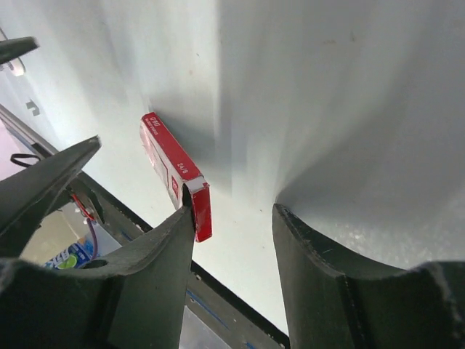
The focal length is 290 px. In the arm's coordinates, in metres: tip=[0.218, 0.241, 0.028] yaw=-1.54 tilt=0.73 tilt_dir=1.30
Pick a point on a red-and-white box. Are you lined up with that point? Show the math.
Red-and-white box: pixel (171, 163)
Spot straight below the gripper: (250, 194)
Error right in the picture ≈ -0.032 m
Error up in the picture ≈ 0.021 m
Picture right, in the arm's axes = (cos(yaw), sin(yaw)) = (cos(-1.54), sin(-1.54)) = (0.031, -1.000)
Picture up, in the arm's axes = (-sin(yaw), cos(yaw)) = (1.000, 0.031)
Move = error right * picture right + error up * picture up = -0.032 * (0.031, -1.000) + 0.021 * (1.000, 0.031) = (0.020, 0.033) m
Target = tip + move = (0.218, 0.241) + (0.020, 0.033) = (0.238, 0.274) m
Length of the move = sqrt(0.020^2 + 0.033^2) = 0.039 m
Lined up (within 0.02 m)? 0.039 >= 0.02, so no
